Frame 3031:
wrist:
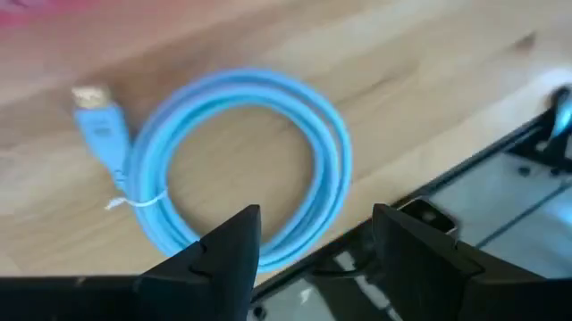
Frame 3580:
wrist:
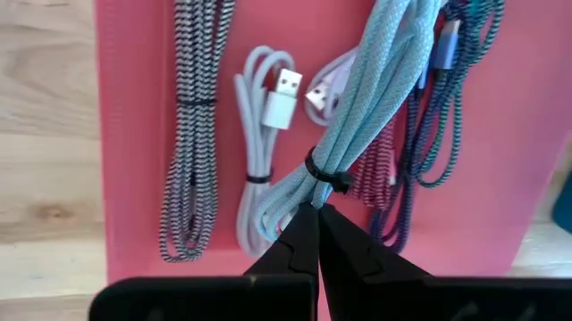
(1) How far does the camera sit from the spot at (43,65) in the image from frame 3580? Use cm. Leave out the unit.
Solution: 12.7
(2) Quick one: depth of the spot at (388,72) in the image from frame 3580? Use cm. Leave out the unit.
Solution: 9.0
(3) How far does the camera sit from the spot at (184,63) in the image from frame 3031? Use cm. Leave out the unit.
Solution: 15.4
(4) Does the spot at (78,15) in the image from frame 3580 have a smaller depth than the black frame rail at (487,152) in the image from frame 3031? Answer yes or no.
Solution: yes
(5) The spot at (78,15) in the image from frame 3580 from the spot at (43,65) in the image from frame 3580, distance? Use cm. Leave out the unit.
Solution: 2.8
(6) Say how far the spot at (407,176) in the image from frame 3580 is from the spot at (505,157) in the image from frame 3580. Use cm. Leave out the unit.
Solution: 9.7
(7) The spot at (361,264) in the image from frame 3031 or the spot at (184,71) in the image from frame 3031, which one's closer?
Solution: spot at (184,71) in the image from frame 3031
